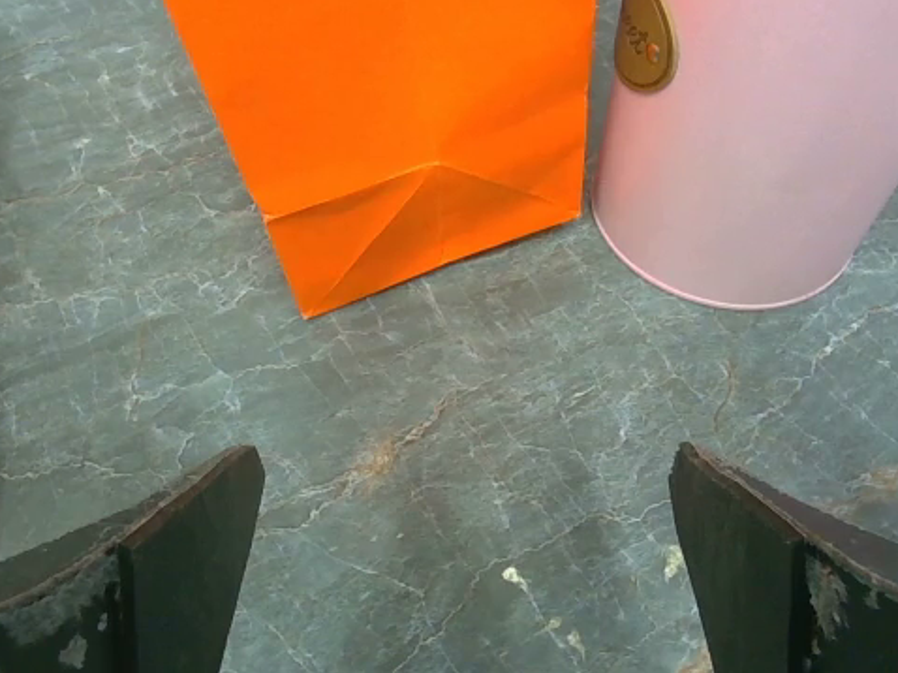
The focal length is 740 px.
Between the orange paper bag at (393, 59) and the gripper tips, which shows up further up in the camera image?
In the camera image, the orange paper bag at (393, 59) appears further up.
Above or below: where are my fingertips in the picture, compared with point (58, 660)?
In the picture, the fingertips are above point (58, 660).
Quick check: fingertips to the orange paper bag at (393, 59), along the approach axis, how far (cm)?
Still 11 cm.
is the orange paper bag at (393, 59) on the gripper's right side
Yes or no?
no
